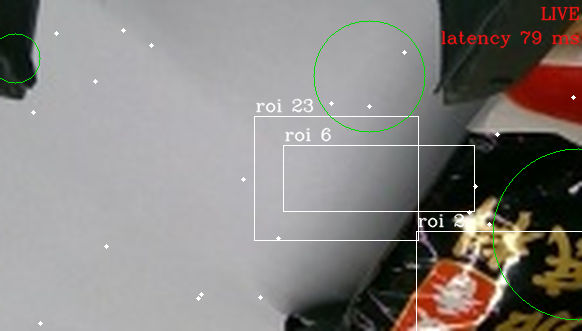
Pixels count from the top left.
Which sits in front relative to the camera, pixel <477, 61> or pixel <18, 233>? Pixel <477, 61>.
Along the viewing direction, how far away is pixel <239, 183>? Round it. Approximately 20 centimetres.
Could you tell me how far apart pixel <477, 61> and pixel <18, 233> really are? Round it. Approximately 18 centimetres.
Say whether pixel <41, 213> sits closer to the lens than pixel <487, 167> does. No.
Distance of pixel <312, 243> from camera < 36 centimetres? Yes.
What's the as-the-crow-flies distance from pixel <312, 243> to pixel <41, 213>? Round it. Approximately 8 centimetres.
